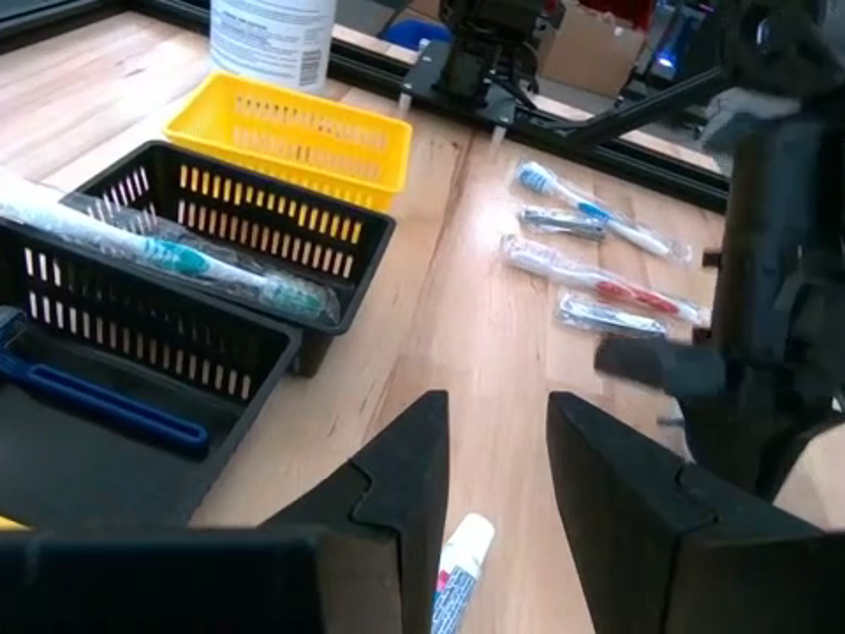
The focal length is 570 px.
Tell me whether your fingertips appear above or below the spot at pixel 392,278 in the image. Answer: below
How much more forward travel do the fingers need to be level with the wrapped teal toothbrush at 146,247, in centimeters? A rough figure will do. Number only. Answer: 18
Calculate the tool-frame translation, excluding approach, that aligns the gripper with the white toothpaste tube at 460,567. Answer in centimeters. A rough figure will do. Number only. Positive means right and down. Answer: (-1, 12)
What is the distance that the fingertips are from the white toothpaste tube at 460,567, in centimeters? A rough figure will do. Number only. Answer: 15
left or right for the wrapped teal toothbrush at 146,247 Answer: left
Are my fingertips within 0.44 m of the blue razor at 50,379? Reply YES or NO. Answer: YES
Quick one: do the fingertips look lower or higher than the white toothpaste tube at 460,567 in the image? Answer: higher
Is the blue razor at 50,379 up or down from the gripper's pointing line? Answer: down
